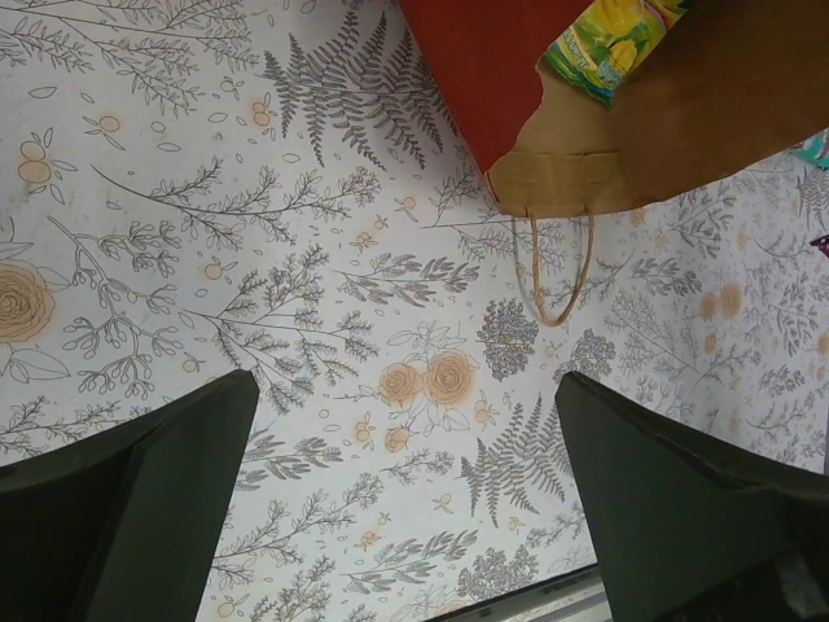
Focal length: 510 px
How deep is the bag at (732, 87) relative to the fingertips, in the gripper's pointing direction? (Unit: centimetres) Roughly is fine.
29 cm.

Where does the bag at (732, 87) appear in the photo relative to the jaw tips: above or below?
Above.

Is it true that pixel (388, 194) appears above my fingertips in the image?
Yes.

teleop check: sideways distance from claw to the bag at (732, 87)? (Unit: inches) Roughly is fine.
Right: 9 in.

